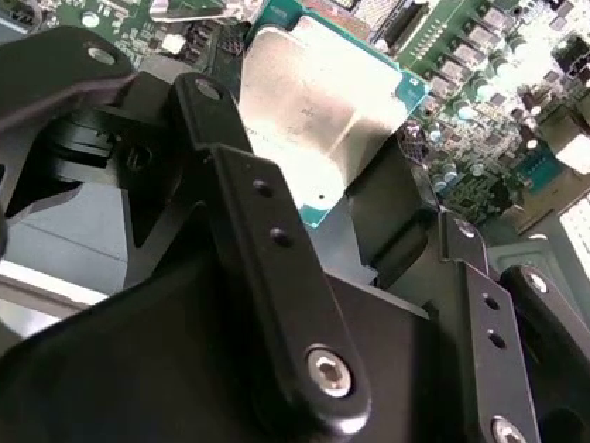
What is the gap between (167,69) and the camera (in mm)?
126

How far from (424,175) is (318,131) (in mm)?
29

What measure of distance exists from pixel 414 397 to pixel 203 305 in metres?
0.03

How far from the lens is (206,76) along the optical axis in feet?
0.39

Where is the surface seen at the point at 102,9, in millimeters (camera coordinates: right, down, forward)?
(-93, -103, 265)

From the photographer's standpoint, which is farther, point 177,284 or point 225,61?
point 225,61

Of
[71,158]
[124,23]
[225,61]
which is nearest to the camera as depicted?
[71,158]

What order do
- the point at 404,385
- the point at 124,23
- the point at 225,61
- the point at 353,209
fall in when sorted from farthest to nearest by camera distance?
the point at 124,23, the point at 353,209, the point at 225,61, the point at 404,385

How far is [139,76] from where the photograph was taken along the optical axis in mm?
115

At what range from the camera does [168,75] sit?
124 mm

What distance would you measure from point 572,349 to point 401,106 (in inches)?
2.74

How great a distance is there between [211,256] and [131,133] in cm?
3.5

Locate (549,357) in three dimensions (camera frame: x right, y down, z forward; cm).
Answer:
(5.2, 2.8, 11.6)

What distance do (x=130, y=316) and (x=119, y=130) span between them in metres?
0.05

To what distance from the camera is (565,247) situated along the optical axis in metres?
0.30

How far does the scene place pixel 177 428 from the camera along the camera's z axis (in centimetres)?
6.2

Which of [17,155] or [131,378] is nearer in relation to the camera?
[131,378]

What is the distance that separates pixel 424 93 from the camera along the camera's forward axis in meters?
0.16

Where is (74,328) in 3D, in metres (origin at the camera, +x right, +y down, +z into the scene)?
(-0.026, 0.013, 0.066)

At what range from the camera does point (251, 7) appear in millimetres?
259

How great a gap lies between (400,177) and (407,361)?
2.50 inches

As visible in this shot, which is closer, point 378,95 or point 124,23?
point 378,95

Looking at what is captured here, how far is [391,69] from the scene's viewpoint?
0.469 ft
